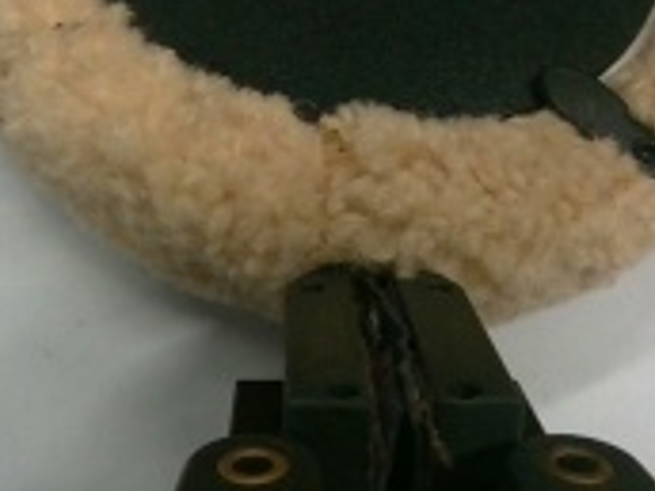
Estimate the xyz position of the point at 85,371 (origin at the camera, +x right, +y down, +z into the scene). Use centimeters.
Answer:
(-3.4, 1.8, 11.3)

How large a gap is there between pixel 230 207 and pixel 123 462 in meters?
0.04

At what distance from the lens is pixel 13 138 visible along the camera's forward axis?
0.323ft

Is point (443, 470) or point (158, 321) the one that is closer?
point (443, 470)

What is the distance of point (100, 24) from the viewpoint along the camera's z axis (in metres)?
0.10

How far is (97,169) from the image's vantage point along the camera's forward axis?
0.10 m

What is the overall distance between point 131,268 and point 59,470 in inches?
1.24

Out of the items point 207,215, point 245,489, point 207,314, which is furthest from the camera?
point 207,314

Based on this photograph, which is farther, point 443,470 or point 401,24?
point 401,24

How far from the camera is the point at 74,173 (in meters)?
0.10

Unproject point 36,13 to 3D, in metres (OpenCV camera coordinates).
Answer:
(-0.036, -0.029, 0.102)

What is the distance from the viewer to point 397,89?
4.20 inches

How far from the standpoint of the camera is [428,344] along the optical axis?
3.24 inches

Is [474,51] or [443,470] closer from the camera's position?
[443,470]

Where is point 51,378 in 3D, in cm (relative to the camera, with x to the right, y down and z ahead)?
(-3.9, 1.9, 11.2)

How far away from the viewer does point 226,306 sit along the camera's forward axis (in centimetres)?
11.5

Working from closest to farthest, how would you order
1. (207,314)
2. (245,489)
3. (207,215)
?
(245,489) < (207,215) < (207,314)

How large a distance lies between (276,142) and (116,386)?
0.136ft

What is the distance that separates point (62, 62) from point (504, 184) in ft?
0.18

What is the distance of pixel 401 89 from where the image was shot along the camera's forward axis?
10.7cm

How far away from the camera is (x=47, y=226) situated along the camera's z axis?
0.12m

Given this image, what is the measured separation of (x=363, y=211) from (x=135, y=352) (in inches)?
1.60
